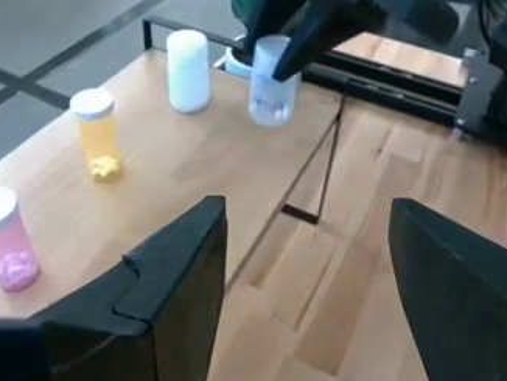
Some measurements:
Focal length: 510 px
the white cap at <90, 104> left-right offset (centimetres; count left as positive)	12.8
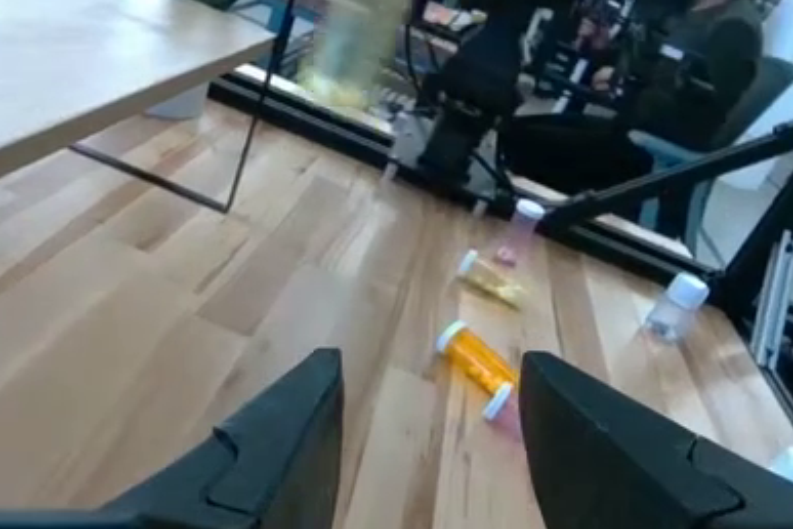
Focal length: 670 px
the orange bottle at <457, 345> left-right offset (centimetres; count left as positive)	-4.1
